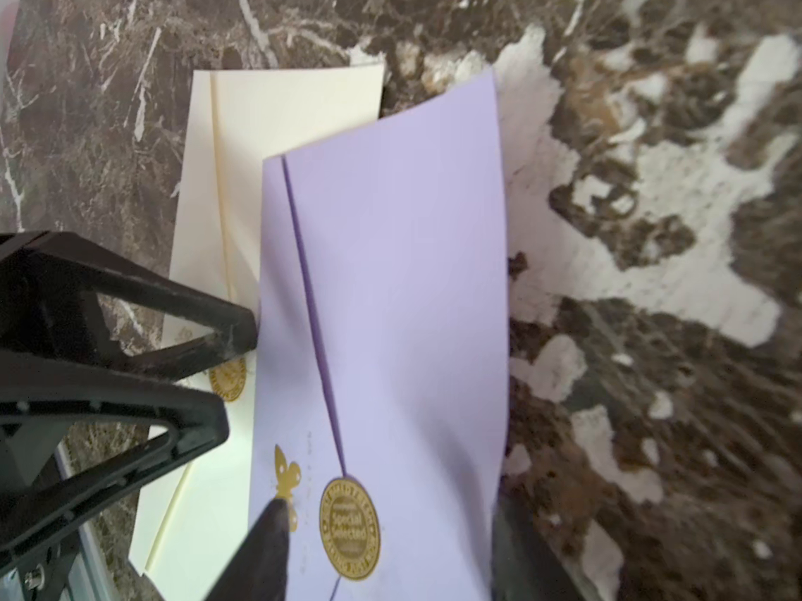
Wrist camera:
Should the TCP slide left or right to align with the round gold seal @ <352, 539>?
left
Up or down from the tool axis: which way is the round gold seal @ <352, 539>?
down
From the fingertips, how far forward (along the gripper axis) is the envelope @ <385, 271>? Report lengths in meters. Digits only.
0.046
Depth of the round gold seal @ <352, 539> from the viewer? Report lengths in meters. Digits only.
0.126
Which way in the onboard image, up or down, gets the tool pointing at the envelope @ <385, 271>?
up
